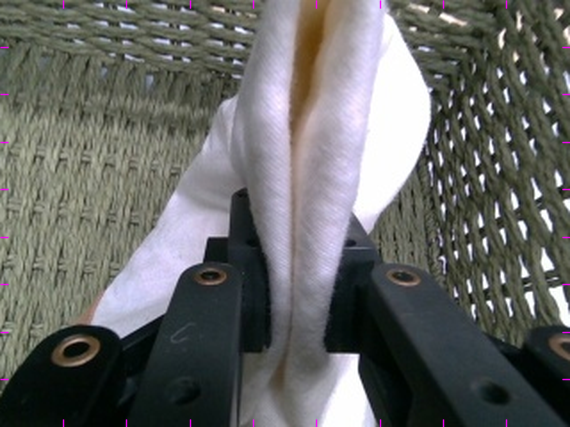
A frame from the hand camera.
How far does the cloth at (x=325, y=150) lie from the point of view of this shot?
It's about 2.9 inches away.
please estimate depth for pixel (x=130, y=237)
The depth is 6.6 inches.
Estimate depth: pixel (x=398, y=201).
It's about 8.3 inches away.
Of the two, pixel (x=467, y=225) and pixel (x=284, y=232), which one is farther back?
The more distant is pixel (x=467, y=225).
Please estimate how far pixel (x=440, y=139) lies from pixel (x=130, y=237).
~6.3 inches
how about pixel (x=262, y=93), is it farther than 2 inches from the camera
yes
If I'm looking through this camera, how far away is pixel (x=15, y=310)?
Approximately 5.7 inches.
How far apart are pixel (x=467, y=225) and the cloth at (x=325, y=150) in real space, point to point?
Roughly 5.1 inches in a straight line.
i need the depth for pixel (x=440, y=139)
Roughly 8.0 inches from the viewpoint.
